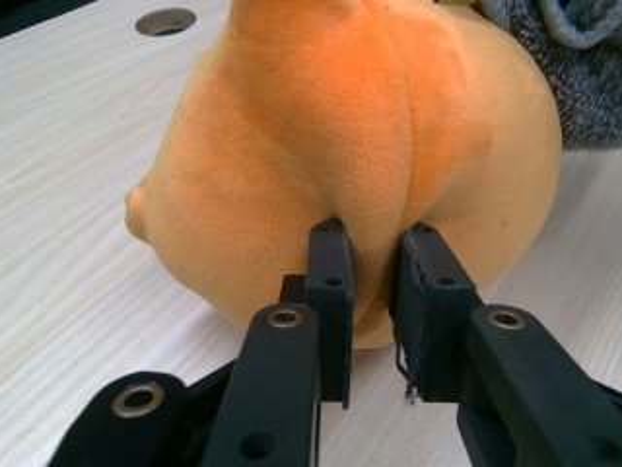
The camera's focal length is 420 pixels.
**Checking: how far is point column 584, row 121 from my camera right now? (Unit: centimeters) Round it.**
14 centimeters from the camera.

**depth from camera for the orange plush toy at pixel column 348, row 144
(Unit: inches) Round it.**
Depth: 4 inches.

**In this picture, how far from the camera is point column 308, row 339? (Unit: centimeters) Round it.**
Its depth is about 7 centimeters.

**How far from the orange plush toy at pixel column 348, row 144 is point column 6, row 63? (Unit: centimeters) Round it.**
Somewhere around 34 centimeters.

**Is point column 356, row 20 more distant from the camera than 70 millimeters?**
Yep

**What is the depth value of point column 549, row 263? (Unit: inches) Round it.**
That's 7 inches.

